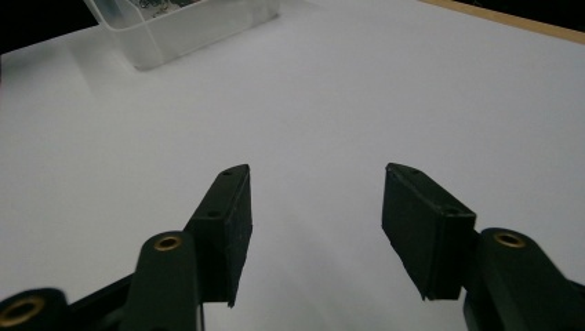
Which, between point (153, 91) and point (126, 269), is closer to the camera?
point (126, 269)

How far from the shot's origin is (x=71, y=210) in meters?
0.22

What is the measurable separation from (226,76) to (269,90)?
0.06 m

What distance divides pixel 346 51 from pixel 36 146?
1.044 feet

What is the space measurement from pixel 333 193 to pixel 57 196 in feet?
0.69

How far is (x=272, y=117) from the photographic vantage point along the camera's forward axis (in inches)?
10.42

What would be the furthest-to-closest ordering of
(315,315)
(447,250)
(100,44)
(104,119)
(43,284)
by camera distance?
(100,44) > (104,119) > (43,284) > (315,315) > (447,250)

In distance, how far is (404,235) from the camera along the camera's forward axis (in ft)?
0.29

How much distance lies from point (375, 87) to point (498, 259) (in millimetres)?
242

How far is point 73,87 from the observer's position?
33.5 centimetres

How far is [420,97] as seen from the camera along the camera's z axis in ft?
0.86

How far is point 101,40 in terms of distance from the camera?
0.41 metres

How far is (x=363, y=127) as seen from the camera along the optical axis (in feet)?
0.81

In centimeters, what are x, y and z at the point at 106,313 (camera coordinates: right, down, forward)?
(-3.9, 3.1, 6.2)

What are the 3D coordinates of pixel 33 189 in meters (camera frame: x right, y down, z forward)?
(-0.203, 0.018, 0.234)

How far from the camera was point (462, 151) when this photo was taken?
8.59 inches

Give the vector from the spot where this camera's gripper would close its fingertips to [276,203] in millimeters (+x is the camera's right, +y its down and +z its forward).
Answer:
(-19, 17, 91)

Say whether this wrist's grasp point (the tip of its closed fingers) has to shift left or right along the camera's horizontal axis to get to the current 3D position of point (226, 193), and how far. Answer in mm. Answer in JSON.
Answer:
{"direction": "left", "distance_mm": 27}

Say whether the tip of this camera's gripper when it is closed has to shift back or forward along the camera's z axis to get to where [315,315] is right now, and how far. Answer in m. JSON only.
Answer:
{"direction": "forward", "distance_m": 0.042}

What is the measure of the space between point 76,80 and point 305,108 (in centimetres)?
27.8

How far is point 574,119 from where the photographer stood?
0.23 metres

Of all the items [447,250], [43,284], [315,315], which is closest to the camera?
[447,250]

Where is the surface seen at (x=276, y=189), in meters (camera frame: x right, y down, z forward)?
(-0.010, 0.016, 0.211)

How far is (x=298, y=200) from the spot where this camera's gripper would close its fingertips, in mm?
92

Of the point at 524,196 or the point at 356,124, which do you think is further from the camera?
the point at 356,124

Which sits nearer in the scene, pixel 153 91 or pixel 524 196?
pixel 524 196

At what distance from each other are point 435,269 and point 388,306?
0.307ft
